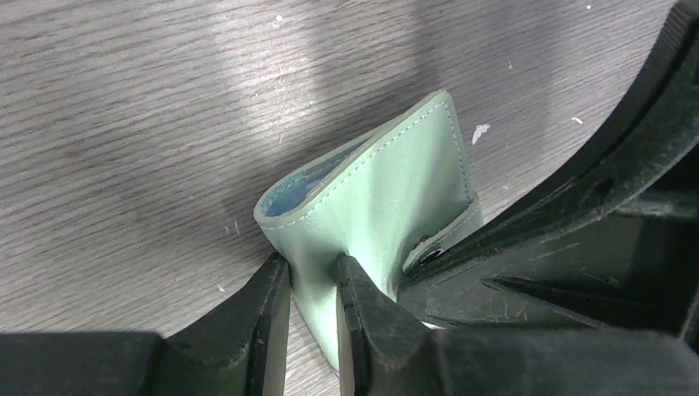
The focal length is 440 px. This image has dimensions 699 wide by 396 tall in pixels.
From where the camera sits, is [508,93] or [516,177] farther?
[516,177]

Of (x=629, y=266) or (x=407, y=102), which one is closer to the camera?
(x=629, y=266)

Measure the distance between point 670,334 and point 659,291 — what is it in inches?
0.43

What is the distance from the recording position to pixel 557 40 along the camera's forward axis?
18.5 cm

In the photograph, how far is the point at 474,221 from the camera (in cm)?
17.7

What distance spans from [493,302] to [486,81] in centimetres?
8.2

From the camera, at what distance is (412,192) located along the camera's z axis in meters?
0.153

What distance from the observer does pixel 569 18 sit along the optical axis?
0.602 feet

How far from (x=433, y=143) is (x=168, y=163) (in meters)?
0.086

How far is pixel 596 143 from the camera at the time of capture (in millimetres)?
127

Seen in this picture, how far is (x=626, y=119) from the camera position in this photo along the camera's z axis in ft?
0.389

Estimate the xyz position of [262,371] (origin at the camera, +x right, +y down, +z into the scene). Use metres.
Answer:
(-0.015, 0.030, 0.074)

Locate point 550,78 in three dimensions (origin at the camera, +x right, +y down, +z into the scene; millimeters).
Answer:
(84, -50, 192)

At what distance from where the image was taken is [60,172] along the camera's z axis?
103mm

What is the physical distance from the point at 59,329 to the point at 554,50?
0.206 metres

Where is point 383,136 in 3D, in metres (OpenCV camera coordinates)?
(0.011, -0.019, 0.139)

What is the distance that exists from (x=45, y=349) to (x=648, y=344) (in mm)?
47

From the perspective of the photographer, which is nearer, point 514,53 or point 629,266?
point 629,266

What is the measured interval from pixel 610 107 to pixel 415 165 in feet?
0.443

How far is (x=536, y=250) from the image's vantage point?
0.131m

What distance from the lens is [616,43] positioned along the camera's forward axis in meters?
0.207

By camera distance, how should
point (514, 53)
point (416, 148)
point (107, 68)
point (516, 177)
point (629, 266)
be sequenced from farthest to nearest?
point (516, 177)
point (514, 53)
point (416, 148)
point (629, 266)
point (107, 68)

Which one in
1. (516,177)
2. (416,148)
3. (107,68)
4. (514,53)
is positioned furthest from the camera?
(516,177)
